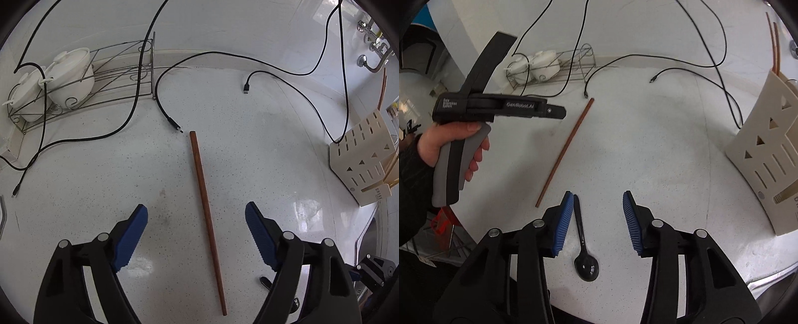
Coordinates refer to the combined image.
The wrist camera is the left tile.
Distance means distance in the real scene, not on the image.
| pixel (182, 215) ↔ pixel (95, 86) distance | 11 inches |
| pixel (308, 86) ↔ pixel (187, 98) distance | 16 inches |
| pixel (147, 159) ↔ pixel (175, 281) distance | 6 inches |
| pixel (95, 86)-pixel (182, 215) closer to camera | pixel (182, 215) |
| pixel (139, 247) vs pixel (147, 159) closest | pixel (139, 247) |
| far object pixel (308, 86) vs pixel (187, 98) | pixel (308, 86) |
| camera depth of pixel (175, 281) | 5 inches |
